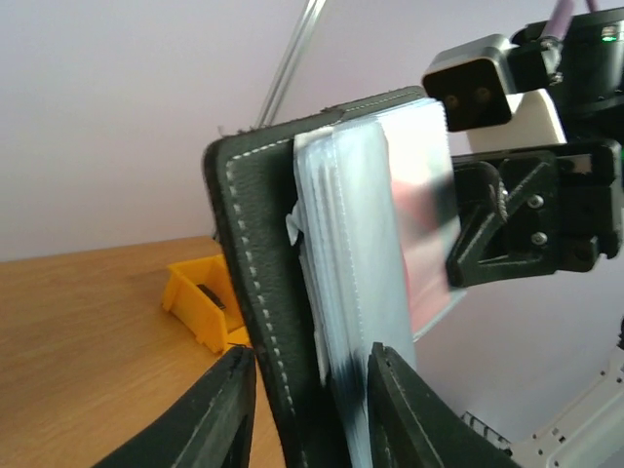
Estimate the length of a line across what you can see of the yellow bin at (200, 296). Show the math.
True size ≈ 17.3 cm
Edge pixels: (187, 261), (215, 352)
Size in pixels = √((215 - 187)² + (352 - 261)²) = 95 px
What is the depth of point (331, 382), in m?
0.095
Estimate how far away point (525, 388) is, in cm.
74.1
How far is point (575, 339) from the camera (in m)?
0.698
